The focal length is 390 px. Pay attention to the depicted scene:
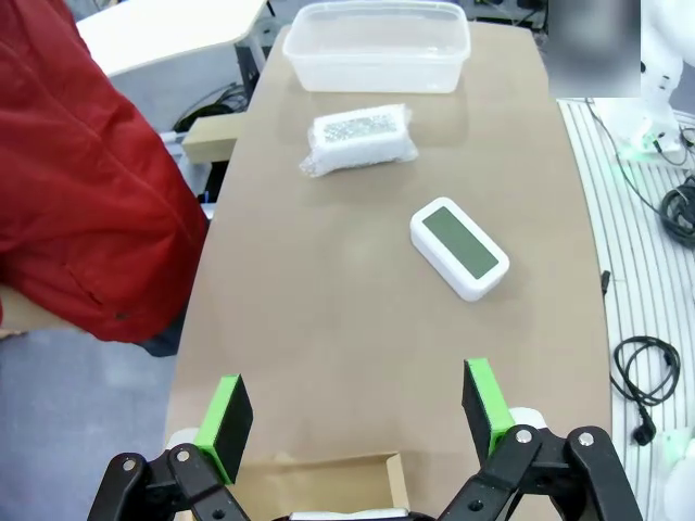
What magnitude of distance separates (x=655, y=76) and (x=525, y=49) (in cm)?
29.9

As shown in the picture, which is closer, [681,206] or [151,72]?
[681,206]

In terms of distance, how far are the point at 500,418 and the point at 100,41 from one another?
1.522 m

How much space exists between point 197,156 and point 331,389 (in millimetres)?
1535

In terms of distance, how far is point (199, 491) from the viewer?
8.5 cm

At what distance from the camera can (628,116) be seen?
2.277 ft

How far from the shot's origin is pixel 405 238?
55.6 centimetres

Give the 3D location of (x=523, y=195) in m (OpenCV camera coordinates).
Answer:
(0.268, -0.110, 0.564)

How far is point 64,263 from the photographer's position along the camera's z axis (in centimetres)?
46.9

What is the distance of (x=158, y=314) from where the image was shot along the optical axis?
0.671 m

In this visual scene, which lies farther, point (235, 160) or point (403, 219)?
point (235, 160)

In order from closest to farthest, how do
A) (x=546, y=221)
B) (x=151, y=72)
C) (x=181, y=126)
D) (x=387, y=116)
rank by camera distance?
(x=546, y=221)
(x=387, y=116)
(x=181, y=126)
(x=151, y=72)

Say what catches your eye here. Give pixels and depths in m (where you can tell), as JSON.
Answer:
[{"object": "bare white unwrapped clock", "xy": [460, 248], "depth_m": 0.489}, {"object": "clear plastic bin", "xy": [377, 77]}]

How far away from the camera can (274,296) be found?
54.0 cm

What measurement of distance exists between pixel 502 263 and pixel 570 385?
0.187 metres

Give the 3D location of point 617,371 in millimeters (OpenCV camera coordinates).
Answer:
(456, 179, 549)

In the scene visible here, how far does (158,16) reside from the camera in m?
0.989

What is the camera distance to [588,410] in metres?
0.422
